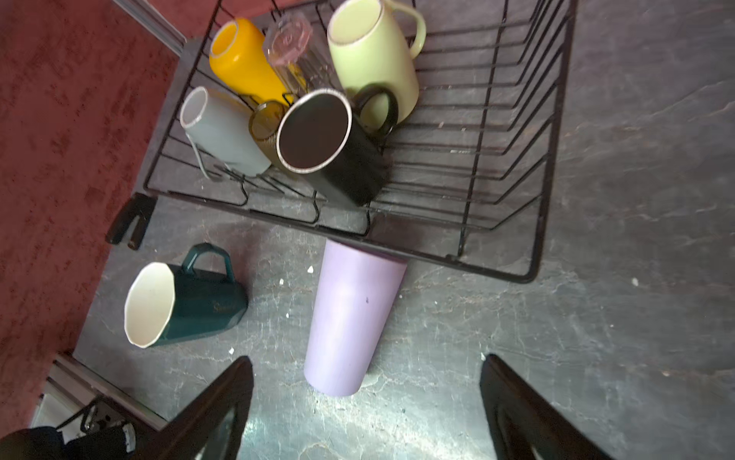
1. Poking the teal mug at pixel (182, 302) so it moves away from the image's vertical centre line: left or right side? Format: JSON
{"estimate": "right"}
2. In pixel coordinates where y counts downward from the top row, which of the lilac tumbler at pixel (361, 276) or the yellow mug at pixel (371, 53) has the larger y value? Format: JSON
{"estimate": "the lilac tumbler"}
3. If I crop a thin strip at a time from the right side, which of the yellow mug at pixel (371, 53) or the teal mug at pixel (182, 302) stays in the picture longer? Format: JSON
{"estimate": "the teal mug"}
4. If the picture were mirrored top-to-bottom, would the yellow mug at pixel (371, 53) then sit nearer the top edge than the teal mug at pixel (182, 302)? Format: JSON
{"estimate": "no"}
